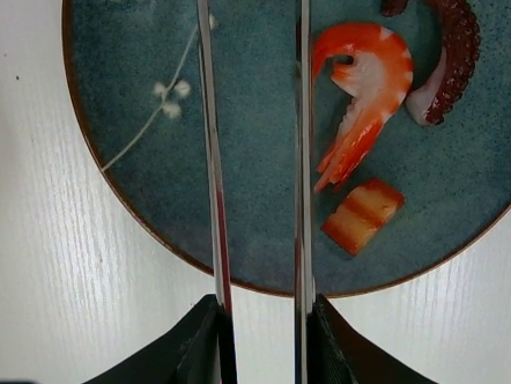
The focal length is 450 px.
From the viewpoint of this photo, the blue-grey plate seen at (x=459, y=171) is 8.1 inches away.
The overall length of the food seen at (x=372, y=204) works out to 1.3 inches.
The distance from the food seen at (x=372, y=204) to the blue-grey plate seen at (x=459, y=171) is 1.8 inches.
